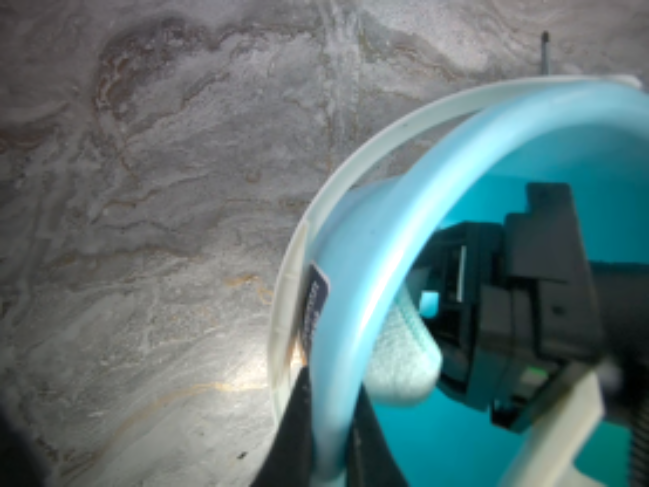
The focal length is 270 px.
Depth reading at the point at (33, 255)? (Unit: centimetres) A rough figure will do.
21 cm
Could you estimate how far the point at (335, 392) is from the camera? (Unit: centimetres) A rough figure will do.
7 cm
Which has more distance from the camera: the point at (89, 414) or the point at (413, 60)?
the point at (413, 60)
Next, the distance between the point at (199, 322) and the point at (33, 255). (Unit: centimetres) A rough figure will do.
13 cm
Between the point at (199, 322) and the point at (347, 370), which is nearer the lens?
the point at (347, 370)
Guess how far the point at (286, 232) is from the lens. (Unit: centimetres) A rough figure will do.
25 cm
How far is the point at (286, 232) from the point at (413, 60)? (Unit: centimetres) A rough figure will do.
22 cm
